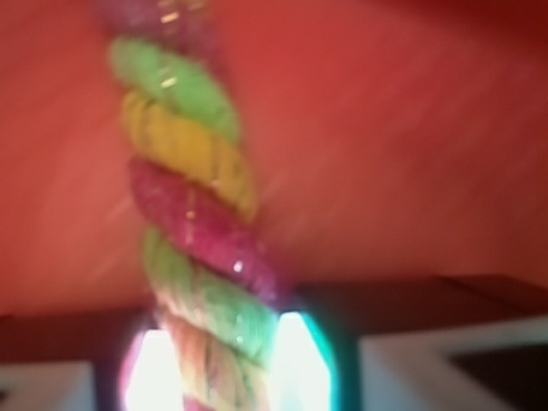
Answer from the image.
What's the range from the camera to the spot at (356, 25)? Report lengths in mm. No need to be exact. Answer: 63 millimetres.
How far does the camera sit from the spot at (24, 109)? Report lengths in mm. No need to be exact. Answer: 57 millimetres.
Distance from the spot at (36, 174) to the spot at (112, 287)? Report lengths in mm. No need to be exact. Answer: 21 millimetres.
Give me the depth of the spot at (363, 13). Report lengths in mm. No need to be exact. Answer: 63 millimetres.
